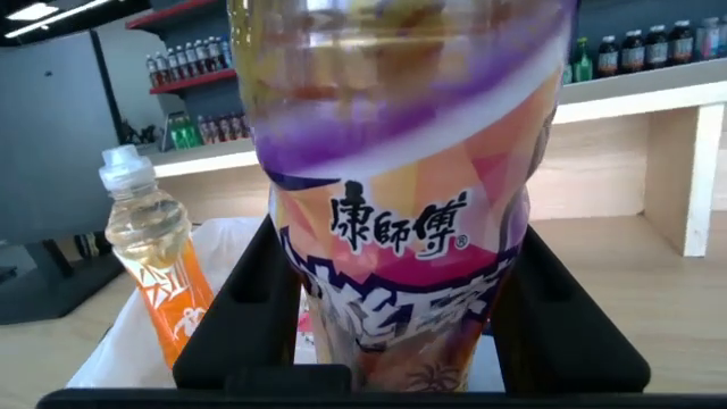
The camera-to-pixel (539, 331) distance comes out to 7.6 centimetres.
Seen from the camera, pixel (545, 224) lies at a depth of 52.6 centimetres.
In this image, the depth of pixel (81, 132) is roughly 60.5 centimetres.
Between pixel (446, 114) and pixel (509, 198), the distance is 2.4 centimetres.
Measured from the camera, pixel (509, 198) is 7.2 centimetres away.
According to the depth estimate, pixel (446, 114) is 5.9 centimetres from the camera.
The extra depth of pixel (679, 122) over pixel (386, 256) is 31.4 centimetres.
